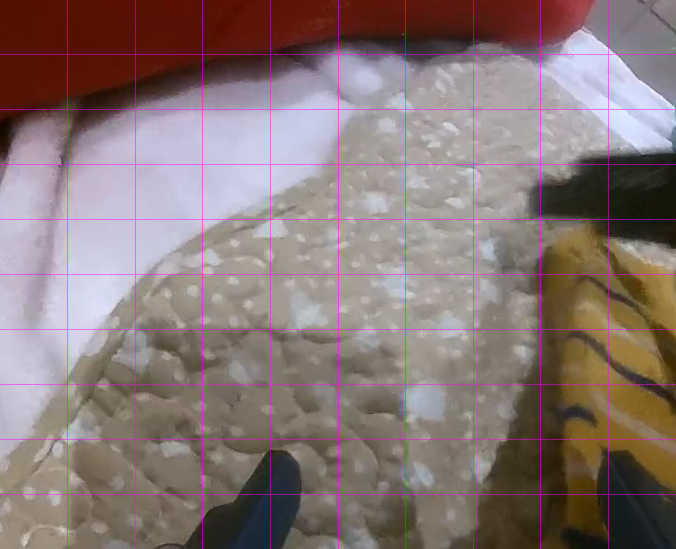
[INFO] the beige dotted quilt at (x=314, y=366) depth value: 14.8 centimeters
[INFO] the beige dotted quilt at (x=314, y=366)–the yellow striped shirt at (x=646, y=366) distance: 13.1 centimeters
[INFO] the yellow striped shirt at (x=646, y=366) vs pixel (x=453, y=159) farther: pixel (x=453, y=159)
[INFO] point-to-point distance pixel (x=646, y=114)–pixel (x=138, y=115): 89.4 centimeters
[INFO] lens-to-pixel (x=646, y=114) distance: 75.3 centimeters
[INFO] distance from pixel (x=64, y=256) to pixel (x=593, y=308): 19.7 centimeters
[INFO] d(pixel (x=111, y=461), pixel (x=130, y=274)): 6.1 centimeters
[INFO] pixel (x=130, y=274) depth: 14.6 centimeters
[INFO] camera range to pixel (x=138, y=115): 18.9 centimeters
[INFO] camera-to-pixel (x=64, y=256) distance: 14.1 centimeters
